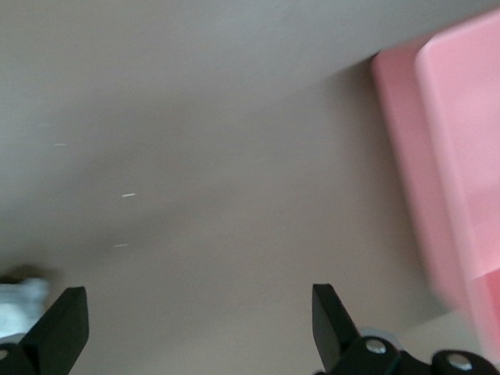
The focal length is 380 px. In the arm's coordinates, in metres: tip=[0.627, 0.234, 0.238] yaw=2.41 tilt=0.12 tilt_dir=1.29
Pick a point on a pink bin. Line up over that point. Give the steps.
Pink bin: at (470, 171)
Where the gripper would land: (201, 160)
Gap right in the picture ≈ 0.303 m
Gap up in the picture ≈ -0.023 m
Picture right, in the arm's axes = (cos(yaw), sin(yaw)) = (cos(2.41), sin(2.41)) = (-0.744, 0.668)
Picture up, in the arm's axes = (-sin(yaw), cos(yaw)) = (-0.668, -0.744)
Move = gap right × picture right + gap up × picture up = 0.303 × (-0.744, 0.668) + (-0.023) × (-0.668, -0.744) = (-0.210, 0.220) m
New position = tip + move = (0.627, 0.234) + (-0.210, 0.220) = (0.417, 0.454) m
Length of the move = √((-0.210)² + 0.220²) = 0.304 m
Already lined up (within 0.02 m)? 0.304 ≥ 0.02, so no
